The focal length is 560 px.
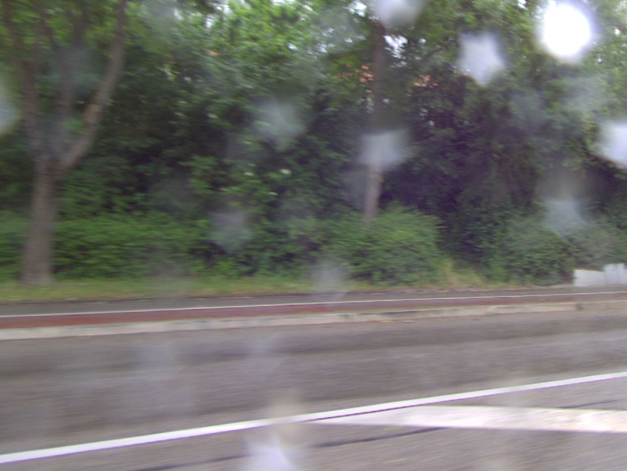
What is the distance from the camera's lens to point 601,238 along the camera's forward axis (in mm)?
14001

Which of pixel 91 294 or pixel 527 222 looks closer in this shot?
pixel 91 294

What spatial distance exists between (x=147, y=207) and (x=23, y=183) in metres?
2.71

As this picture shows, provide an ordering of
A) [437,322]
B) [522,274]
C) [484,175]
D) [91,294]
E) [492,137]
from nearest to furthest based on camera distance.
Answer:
[437,322] < [91,294] < [522,274] < [492,137] < [484,175]

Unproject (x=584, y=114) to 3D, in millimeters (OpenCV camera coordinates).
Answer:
(6678, -2862, 13087)

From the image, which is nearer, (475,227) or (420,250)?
(420,250)

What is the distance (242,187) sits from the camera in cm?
1376

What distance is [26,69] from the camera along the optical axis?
10883mm

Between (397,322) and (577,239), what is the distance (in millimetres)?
7570

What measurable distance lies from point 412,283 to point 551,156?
5.50 meters

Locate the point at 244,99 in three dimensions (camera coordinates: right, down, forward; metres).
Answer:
(-1.59, -3.09, 13.76)

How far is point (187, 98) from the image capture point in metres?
15.0

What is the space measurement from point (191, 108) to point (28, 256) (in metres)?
5.23

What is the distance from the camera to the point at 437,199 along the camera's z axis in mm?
17538

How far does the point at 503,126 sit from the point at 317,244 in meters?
6.05

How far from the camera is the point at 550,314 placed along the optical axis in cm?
917

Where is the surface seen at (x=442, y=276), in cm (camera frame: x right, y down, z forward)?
(307, 93, 1313)

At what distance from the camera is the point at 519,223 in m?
14.1

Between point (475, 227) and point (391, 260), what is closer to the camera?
point (391, 260)

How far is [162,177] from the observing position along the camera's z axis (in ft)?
51.8

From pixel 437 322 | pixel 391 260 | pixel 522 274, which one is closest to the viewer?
pixel 437 322

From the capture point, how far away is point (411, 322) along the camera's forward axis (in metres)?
8.63

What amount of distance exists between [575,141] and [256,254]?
831 centimetres
